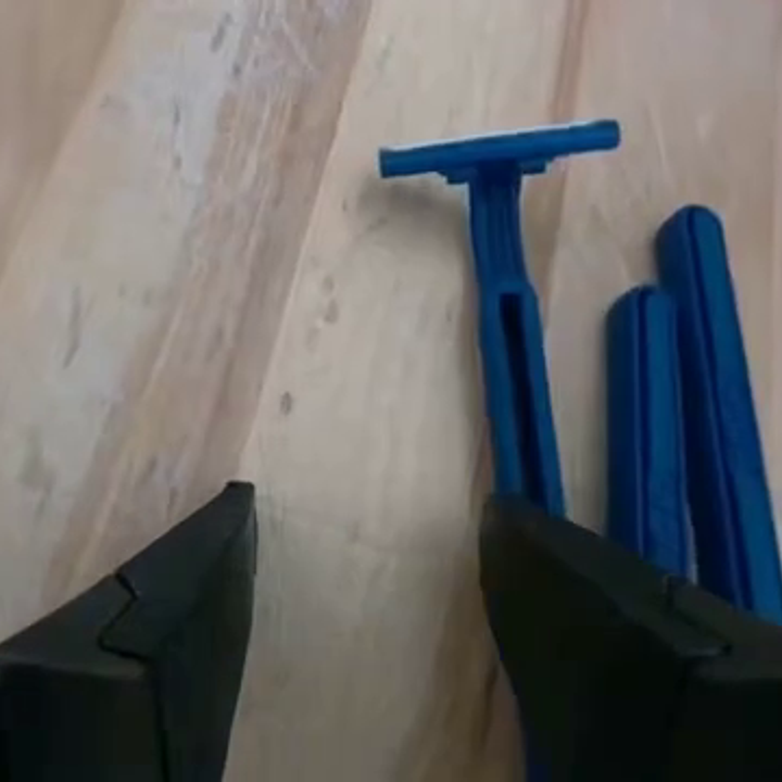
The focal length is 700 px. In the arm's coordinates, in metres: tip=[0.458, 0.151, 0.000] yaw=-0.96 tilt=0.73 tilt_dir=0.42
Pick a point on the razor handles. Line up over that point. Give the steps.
Razor handles: pixel (533, 470)
Going straight down, the gripper lands at: (362, 511)
Error right in the picture: about 0.025 m
Error up in the picture: about 0.006 m
Picture right, in the arm's axes = (cos(yaw), sin(yaw)) = (cos(-0.96), sin(-0.96)) = (0.574, -0.819)
Picture up, in the arm's axes = (-sin(yaw), cos(yaw)) = (0.819, 0.574)
Move = error right * picture right + error up * picture up = 0.025 * (0.574, -0.819) + 0.006 * (0.819, 0.574) = (0.019, -0.017) m
Goal = tip + move = (0.458, 0.151) + (0.019, -0.017) = (0.477, 0.134) m
Length of the move = sqrt(0.019^2 + (-0.017)^2) = 0.025 m
Lined up before moving (within 0.02 m)? 0.025 >= 0.02, so no
